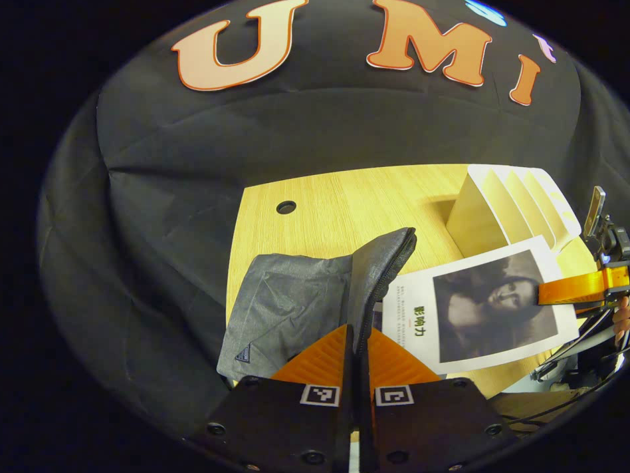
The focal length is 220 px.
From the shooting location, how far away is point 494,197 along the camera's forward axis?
1.096 ft

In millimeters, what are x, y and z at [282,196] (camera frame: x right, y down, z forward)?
(-102, -139, 644)

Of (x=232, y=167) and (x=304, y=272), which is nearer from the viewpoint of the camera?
(x=304, y=272)

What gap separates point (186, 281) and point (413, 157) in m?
0.988

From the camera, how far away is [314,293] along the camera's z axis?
1.240ft

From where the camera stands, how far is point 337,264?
416mm

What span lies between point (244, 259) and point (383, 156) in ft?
1.816

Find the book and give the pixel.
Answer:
[483, 310]

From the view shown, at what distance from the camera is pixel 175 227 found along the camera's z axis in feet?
2.224

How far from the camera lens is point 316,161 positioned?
63.8 centimetres

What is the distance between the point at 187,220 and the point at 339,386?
2.707 ft

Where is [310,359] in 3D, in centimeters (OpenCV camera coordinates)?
(-0.6, 7.2, 9.4)

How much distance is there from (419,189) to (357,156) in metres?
0.233

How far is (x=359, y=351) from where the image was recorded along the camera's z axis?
0.335ft

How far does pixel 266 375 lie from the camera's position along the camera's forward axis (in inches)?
10.45

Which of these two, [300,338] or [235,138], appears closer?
[300,338]

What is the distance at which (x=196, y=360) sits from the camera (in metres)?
0.543

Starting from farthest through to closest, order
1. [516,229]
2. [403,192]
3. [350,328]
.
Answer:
[403,192] → [516,229] → [350,328]

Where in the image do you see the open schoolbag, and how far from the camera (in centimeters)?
[300, 310], 35.5 centimeters
